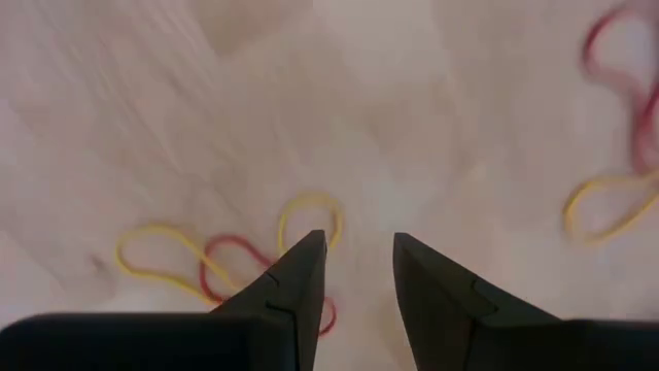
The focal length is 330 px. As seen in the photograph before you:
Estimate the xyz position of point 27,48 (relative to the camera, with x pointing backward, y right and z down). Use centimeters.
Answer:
(-14.0, -12.9, -5.8)

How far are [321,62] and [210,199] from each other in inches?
3.43

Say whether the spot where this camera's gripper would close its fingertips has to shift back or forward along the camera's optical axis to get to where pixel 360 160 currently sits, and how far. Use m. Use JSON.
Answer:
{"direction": "forward", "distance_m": 0.060}

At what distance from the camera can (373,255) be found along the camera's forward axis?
0.190 metres

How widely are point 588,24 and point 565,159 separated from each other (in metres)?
0.065

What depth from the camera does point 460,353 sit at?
0.064 m

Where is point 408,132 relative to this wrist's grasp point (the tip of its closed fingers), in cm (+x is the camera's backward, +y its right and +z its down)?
(-5.7, 2.7, -4.6)

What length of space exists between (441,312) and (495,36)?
0.136 metres

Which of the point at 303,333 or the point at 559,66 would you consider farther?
the point at 559,66

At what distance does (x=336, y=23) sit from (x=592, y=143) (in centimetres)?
14.7

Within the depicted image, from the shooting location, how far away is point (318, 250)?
0.288 feet

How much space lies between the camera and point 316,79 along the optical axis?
0.504 feet

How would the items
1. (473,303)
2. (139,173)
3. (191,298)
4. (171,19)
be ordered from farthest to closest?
(191,298), (139,173), (171,19), (473,303)

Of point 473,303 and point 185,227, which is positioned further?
point 185,227

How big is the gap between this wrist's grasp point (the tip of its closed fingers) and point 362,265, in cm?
8.7

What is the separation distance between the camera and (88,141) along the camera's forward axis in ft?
0.510

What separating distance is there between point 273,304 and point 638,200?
8.94 inches

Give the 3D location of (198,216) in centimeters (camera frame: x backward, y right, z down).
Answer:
(-17.3, -6.9, 1.6)

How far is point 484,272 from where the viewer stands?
20.0 centimetres

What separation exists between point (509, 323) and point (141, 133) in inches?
6.42

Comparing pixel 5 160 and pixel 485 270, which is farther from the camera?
pixel 485 270

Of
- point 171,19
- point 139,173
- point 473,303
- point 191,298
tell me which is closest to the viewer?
point 473,303

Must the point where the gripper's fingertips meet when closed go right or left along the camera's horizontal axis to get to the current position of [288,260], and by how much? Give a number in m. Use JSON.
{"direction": "left", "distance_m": 0.021}

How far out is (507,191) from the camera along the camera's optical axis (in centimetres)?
18.1

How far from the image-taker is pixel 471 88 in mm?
160

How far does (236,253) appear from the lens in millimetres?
183

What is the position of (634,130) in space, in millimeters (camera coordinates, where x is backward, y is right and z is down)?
(-174, 159, -30)
